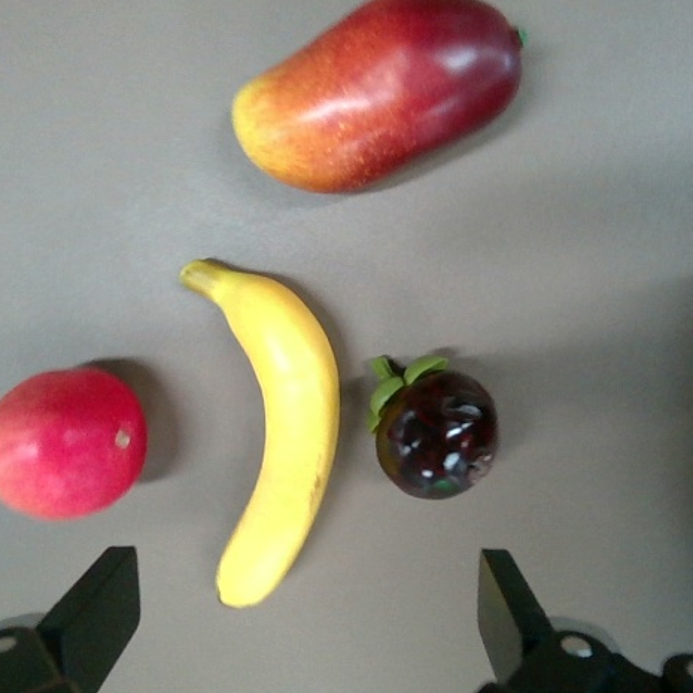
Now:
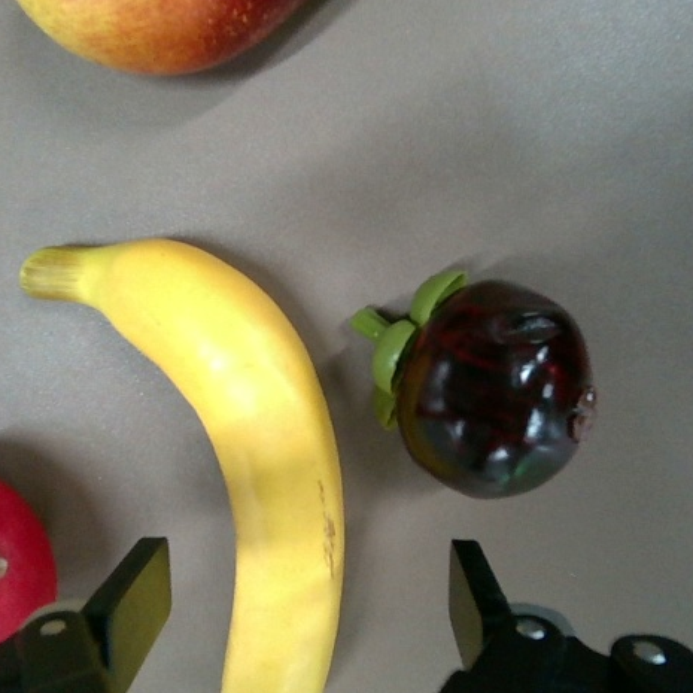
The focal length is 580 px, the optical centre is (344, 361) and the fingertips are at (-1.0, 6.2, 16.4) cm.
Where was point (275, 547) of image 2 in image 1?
[282, 483]
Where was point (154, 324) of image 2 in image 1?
[253, 333]
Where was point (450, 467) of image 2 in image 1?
[396, 471]
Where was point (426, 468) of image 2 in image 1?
[383, 467]
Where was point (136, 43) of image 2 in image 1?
[294, 179]
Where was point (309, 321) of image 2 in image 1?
[345, 351]
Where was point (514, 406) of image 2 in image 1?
[439, 450]
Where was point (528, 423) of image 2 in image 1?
[444, 462]
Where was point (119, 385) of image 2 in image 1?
[217, 352]
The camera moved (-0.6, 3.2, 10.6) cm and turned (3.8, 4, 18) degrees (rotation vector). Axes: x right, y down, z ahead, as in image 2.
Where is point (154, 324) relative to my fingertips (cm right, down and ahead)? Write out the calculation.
Match in image 1: (253, 333)
Lens distortion: small
With the camera's turn undone = (253, 333) rotated by (-3.8, -4, -18) degrees = (213, 407)
Disparity in y = 407 - 324 = 83 px
Pixels from centre = 407 - 361 = 46 px
Depth = (focal length * move down - pixels from centre * move ahead) / disparity = (580 * 3.2 - 46 * 10.6) / 83 = (1856 - 487.6) / 83 = 1368.4 / 83 = 16.5 cm
Right of the camera = (x - centre x) * depth / focal length = (154 - 344) * 16.5 / 580 = -5.4 cm
Down from the camera = (y - centre y) * depth / focal length = (324 - 361) * 16.5 / 580 = -1.1 cm
Offset = (right, down, depth) - fingertips = (-5.4, -1.1, 16.5) - (-1.0, 6.2, 16.4) = (-4.4, -7.3, 0.1) cm
Would the fingertips close on that exact spot? no
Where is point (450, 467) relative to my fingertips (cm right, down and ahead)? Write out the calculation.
Match in image 1: (396, 471)
Lens distortion: small
With the camera's turn undone = (396, 471) rotated by (-3.8, -4, -18) degrees = (394, 495)
Disparity in x = 394 - 450 = -56 px
Pixels from centre = 394 - 344 = 50 px
Depth = (focal length * move right - pixels from centre * move ahead) / disparity = (580 * (-0.6) - 50 * 10.6) / (-56) = (-348 - 530) / (-56) = -878 / (-56) = 15.7 cm
Right of the camera = (x - centre x) * depth / focal length = (450 - 344) * 15.7 / 580 = 2.9 cm
Down from the camera = (y - centre y) * depth / focal length = (467 - 361) * 15.7 / 580 = 2.9 cm
Offset = (right, down, depth) - fingertips = (2.9, 2.9, 15.7) - (-1.0, 6.2, 16.4) = (3.9, -3.3, -0.7) cm
Would the fingertips close on that exact spot? no
